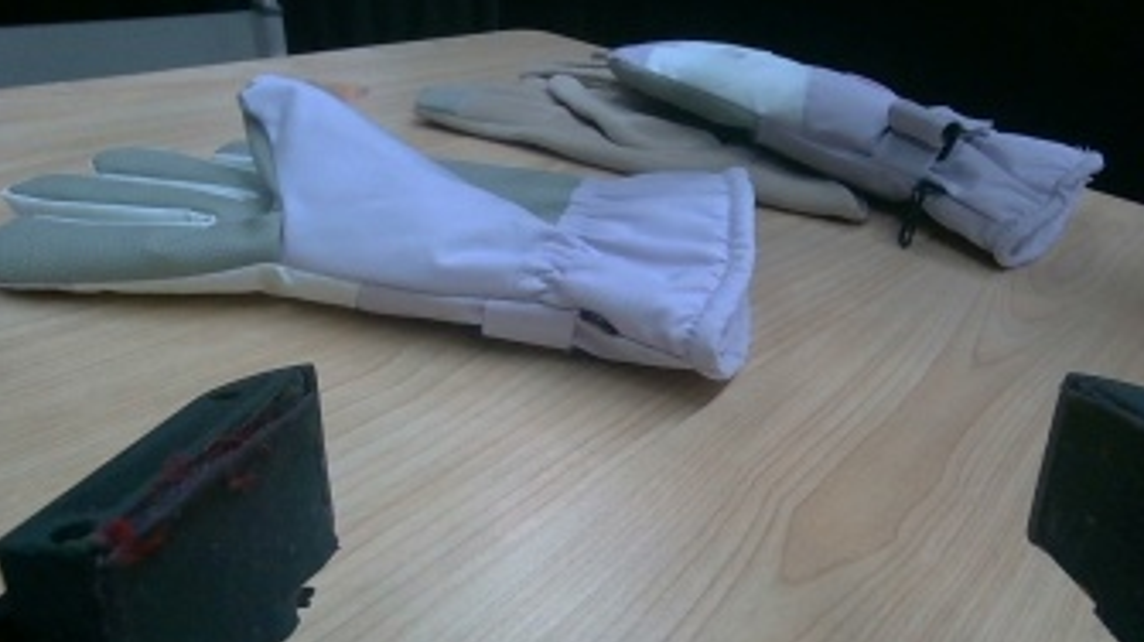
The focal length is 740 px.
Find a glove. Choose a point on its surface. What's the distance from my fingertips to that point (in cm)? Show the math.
Where the fingertips would meet: at (674, 422), depth ≈ 11.4 cm
Glove: at (353, 227), depth ≈ 22.3 cm
Ahead = object depth - fingertip depth = 22.3 - 11.4 = 10.9 cm
Right of the fingertips ≈ -8.7 cm
Down from the fingertips ≈ -5.1 cm
Total distance = √(ahead² + right² + down²) = √(10.9² + (-8.7)² + (-5.1)²) = 14.8 cm
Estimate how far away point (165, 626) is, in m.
0.06
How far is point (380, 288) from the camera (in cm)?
22.1
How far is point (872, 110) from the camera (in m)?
0.34
